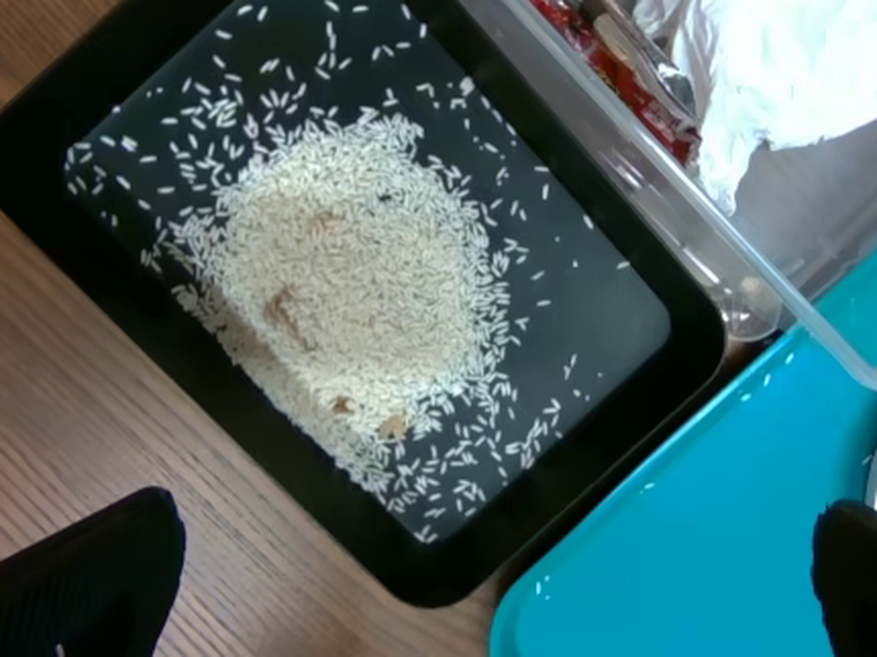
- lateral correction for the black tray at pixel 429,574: Left.
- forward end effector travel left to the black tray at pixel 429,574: 0.150 m.
